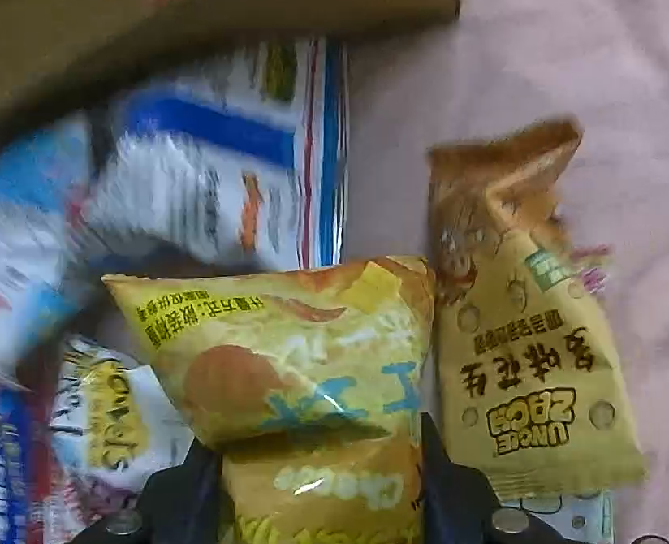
How far is the orange cheese-snack packet at [312, 524] from where the picture was taken? Answer: About 8.7 cm from the camera.
Estimate depth: the surface at [373, 190]. Answer: 16.8 cm from the camera.
What's the distance between the surface at [633, 152] and the orange cheese-snack packet at [312, 524]? Answer: About 14.2 cm.
Find the distance between the surface at [241, 163] and the surface at [426, 110]. Answer: About 6.9 cm.
From the camera, how far is the surface at [174, 524]? Answer: Somewhere near 7.5 cm.
